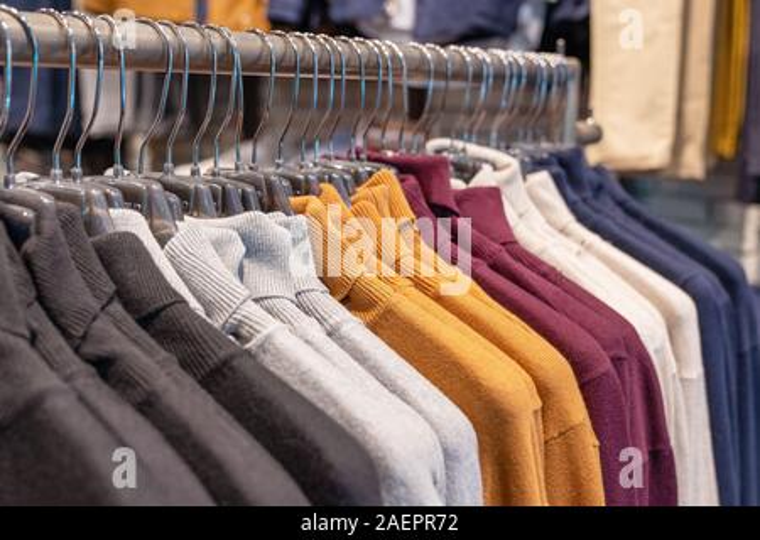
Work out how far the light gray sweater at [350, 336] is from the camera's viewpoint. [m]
About 1.31 m from the camera.

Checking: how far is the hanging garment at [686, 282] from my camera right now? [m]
Roughly 1.76 m.

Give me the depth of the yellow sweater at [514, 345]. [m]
The depth is 1.39 m.

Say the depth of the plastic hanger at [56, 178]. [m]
The plastic hanger at [56, 178] sits about 1.33 m away.

